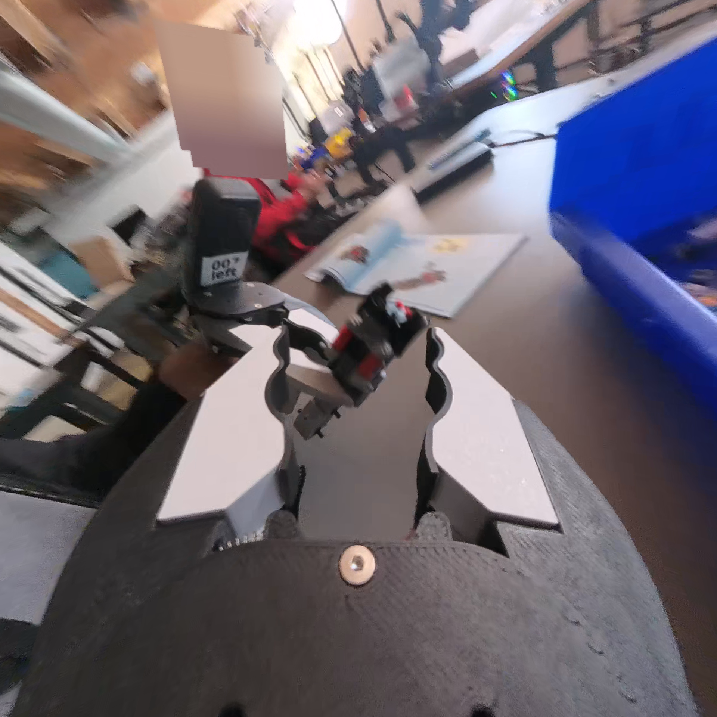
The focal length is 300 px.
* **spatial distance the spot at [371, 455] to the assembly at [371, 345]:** 10.1 cm
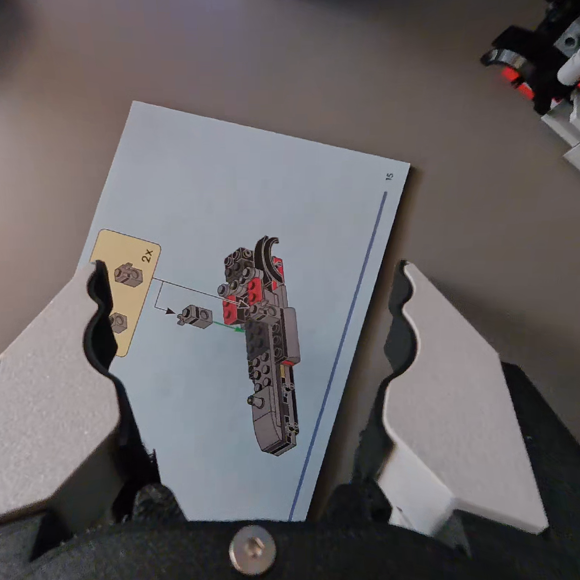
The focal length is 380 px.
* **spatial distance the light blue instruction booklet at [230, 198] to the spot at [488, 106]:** 11.1 cm
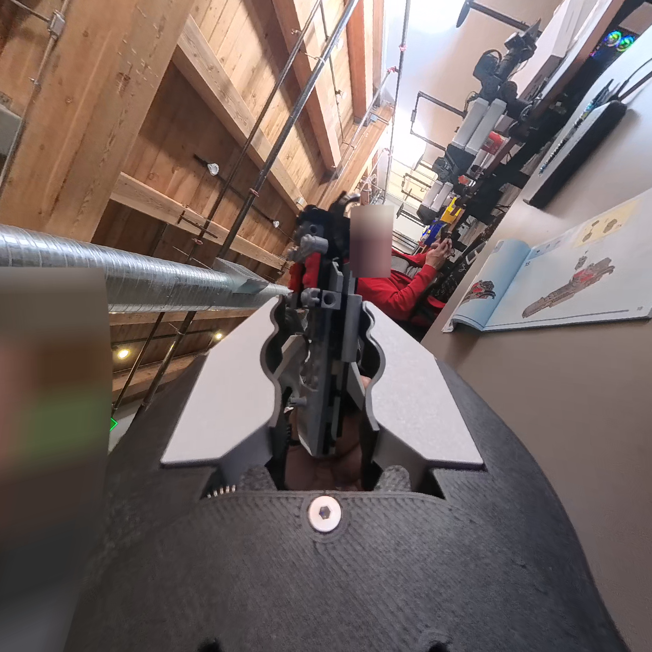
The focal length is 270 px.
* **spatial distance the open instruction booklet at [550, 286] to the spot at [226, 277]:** 329.5 cm
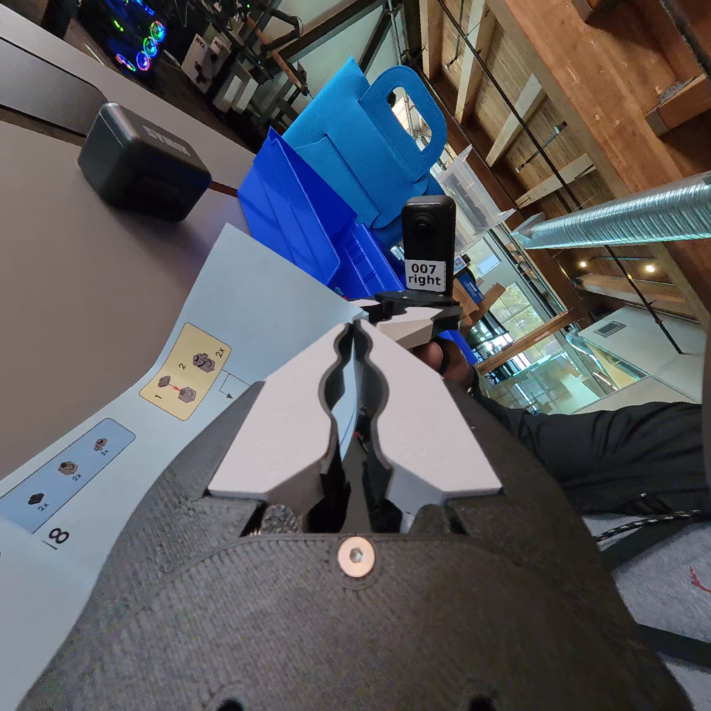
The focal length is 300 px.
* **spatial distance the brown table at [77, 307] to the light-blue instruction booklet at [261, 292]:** 11.1 cm
